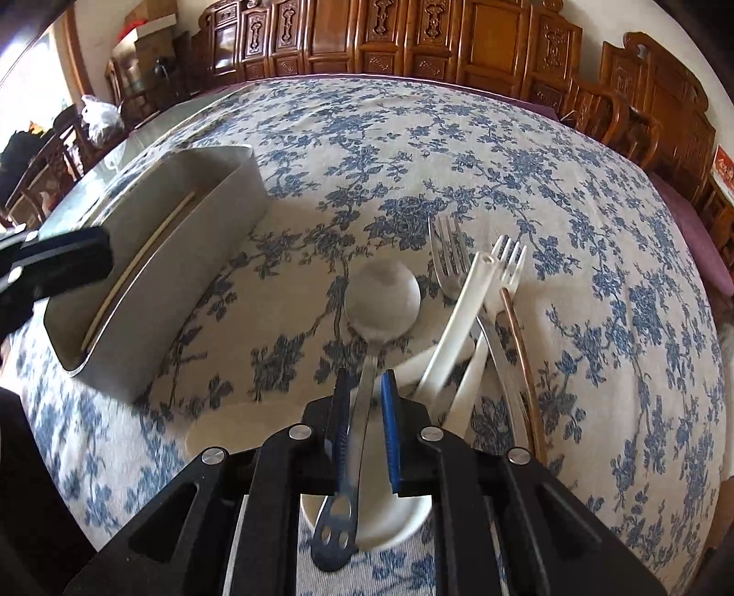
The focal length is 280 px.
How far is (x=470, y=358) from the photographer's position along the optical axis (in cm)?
14.3

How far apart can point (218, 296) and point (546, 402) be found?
0.22 m

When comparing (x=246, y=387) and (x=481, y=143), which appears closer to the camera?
(x=246, y=387)

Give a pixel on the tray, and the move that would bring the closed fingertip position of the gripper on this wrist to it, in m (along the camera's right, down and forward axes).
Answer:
[152,321], offset (-0.129, -0.029, 0.005)

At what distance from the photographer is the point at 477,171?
0.24 m

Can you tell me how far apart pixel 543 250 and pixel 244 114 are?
50.3 centimetres

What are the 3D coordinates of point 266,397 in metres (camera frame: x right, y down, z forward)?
(-0.053, 0.047, 0.140)

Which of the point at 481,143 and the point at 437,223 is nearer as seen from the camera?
the point at 437,223

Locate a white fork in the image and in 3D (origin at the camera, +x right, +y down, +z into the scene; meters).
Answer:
(513, 280), at (0.096, -0.019, 0.165)

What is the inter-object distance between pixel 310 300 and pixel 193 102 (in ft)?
2.88

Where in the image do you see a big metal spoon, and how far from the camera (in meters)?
(381, 298), 0.164 meters

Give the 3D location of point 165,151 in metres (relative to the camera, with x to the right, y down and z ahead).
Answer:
(-0.348, -0.276, 0.341)

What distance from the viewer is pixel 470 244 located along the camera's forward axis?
0.628 ft

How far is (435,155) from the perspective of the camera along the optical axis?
25.8 cm

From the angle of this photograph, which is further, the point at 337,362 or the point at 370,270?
the point at 370,270

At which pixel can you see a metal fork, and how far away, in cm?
(451, 284), 17.2 cm

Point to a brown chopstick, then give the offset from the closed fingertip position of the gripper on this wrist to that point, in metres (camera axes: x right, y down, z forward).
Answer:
(519,339), offset (0.089, -0.019, 0.018)

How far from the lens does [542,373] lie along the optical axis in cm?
13.9

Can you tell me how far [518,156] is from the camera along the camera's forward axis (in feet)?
0.88

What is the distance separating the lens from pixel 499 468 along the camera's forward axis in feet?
0.21

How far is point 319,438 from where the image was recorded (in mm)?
77

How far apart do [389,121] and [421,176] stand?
5.87 inches
